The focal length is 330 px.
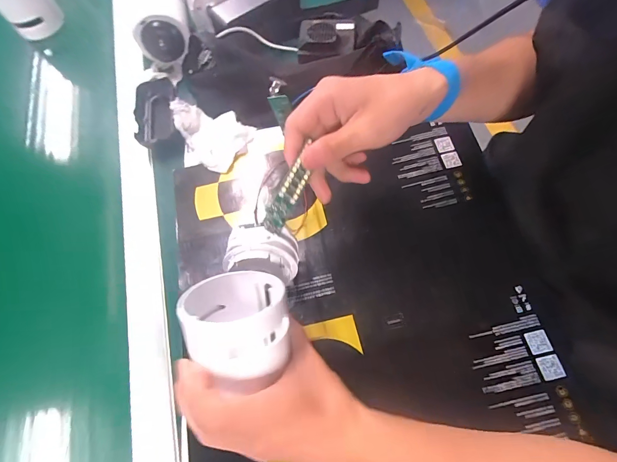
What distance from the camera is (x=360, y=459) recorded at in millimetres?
228

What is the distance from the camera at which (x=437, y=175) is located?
0.382 m

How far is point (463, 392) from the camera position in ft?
0.964

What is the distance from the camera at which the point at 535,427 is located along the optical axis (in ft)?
0.918

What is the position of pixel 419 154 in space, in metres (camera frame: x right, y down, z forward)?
(0.133, -0.093, 0.394)

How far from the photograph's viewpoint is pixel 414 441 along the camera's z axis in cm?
23.5

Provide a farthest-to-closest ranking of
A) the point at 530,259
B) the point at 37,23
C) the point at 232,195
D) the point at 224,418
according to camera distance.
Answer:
the point at 37,23 → the point at 232,195 → the point at 530,259 → the point at 224,418

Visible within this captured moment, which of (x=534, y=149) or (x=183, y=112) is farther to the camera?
(x=183, y=112)

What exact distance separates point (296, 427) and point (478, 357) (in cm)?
18.7

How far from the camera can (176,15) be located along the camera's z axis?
18.61 inches

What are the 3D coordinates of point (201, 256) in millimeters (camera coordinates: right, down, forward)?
(-119, 29, 363)

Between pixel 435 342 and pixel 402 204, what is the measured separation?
0.495 ft

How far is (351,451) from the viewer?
0.228 metres

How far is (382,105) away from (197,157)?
26.1 centimetres

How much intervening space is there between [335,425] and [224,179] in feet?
0.953

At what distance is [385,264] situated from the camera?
0.350m

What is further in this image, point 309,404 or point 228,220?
point 228,220

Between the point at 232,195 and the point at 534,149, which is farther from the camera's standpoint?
the point at 232,195

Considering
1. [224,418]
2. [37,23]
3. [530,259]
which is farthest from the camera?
[37,23]

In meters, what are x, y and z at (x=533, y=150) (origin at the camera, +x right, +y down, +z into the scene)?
(0.209, -0.075, 0.304)

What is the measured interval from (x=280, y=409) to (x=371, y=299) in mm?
152

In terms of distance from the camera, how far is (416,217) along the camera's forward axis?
0.367 meters

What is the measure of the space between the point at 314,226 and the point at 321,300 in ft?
0.276
